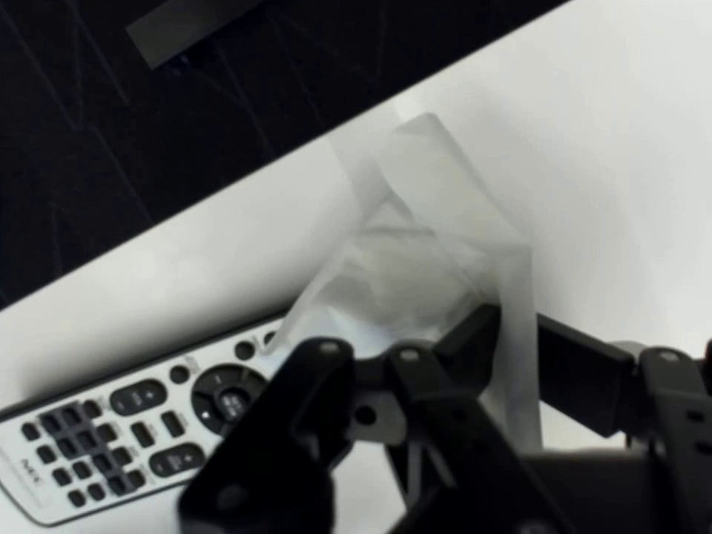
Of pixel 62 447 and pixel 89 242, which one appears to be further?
pixel 89 242

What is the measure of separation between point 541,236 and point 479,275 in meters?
0.032

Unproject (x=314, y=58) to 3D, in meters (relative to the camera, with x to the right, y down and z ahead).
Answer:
(-0.066, -0.343, 0.903)

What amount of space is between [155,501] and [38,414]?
0.057 m

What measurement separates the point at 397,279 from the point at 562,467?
0.300ft

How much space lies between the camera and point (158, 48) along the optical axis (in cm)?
87.9

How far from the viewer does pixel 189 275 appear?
198mm

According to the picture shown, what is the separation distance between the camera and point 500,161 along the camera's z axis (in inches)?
6.76

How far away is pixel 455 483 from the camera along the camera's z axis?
7.8 centimetres

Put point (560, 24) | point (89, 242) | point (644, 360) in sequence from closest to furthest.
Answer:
point (644, 360) < point (560, 24) < point (89, 242)

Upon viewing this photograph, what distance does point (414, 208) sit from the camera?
6.51 inches

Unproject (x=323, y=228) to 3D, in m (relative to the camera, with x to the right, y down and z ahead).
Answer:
(-0.011, -0.013, 0.187)

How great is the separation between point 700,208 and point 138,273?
7.57 inches

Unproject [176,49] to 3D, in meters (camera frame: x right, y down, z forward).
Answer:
(-0.279, -0.342, 0.880)

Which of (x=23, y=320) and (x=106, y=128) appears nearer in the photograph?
(x=23, y=320)

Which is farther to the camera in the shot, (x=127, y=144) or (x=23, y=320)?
(x=127, y=144)

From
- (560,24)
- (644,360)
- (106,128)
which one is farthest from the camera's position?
(106,128)

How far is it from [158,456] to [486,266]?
0.451 feet

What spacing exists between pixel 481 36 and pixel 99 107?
0.659 metres

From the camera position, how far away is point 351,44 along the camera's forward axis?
2.915 feet

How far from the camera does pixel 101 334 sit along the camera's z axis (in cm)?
21.1

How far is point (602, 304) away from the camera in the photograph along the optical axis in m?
0.182

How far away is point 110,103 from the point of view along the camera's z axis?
0.970 m
